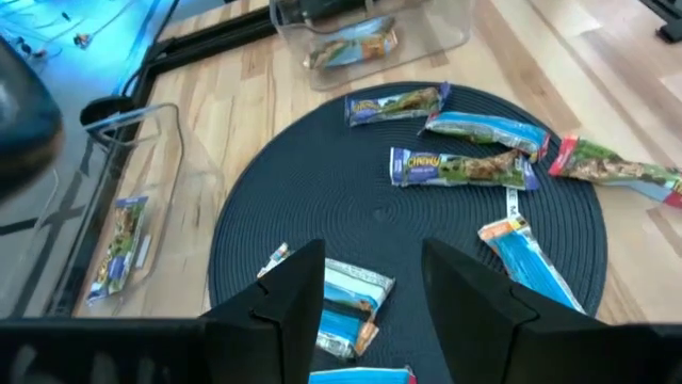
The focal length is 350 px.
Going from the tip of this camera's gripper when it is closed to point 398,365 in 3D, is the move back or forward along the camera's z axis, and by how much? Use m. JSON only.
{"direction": "forward", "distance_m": 0.158}

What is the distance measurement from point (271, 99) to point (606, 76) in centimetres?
41.5

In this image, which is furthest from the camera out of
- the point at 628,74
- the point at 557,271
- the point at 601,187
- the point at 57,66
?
the point at 57,66

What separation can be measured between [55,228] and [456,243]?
500 mm

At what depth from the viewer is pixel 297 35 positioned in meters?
0.429

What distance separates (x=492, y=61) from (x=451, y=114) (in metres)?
0.118

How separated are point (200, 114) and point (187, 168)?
10.8cm

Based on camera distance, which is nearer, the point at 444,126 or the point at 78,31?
the point at 444,126

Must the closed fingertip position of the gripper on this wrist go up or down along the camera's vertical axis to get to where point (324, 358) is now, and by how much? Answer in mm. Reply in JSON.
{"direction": "down", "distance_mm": 113}

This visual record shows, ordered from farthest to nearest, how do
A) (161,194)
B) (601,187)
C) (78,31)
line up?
(78,31) → (161,194) → (601,187)

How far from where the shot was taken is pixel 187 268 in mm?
376

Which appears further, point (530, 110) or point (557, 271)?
point (530, 110)

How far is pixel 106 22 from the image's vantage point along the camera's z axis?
3.165m

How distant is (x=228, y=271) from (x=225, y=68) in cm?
38.6

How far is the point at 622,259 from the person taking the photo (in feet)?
0.879

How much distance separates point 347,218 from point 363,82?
0.216m

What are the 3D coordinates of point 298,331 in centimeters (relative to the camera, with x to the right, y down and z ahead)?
(-0.9, 2.8, 7.1)

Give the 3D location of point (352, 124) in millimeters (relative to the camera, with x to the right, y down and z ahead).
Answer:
(11, -87, 421)

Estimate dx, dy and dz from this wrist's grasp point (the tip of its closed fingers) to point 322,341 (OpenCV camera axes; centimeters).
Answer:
(-2.7, 9.7, 16.4)

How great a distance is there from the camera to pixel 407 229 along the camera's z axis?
330 mm

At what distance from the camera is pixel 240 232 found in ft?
1.254

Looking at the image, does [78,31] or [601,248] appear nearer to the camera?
[601,248]

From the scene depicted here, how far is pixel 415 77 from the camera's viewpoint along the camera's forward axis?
450mm

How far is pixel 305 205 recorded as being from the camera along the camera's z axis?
0.379 meters

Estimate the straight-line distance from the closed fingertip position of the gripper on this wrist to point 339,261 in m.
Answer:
0.217

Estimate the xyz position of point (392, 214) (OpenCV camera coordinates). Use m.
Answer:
(0.049, 0.019, 0.344)

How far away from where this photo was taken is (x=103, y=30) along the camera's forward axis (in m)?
3.077
